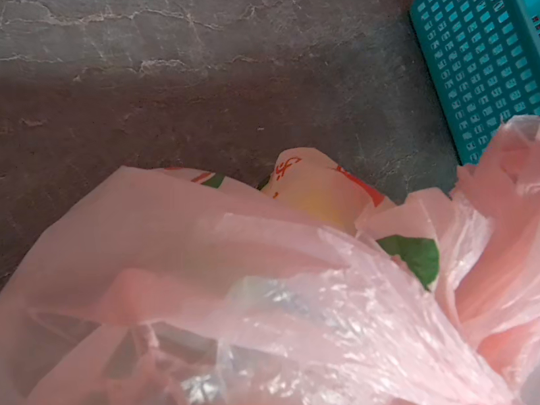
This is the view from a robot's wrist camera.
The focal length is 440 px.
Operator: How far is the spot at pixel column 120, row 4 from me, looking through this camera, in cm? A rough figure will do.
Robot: approximately 31 cm
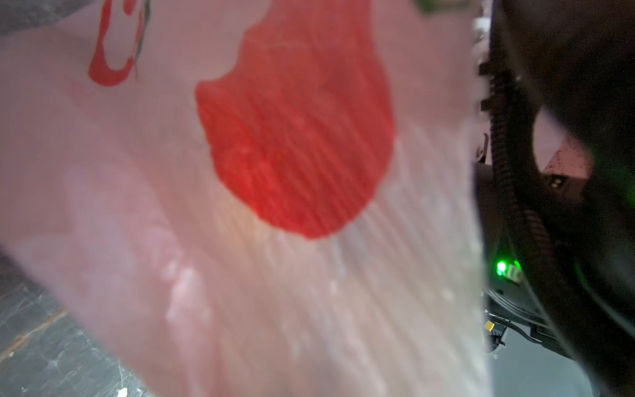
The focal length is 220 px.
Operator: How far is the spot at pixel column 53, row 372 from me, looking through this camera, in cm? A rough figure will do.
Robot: approximately 16 cm
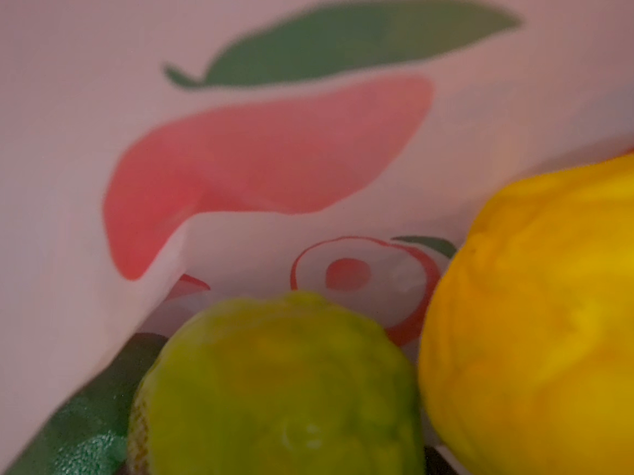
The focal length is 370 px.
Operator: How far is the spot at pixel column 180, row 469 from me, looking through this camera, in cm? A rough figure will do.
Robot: approximately 6 cm
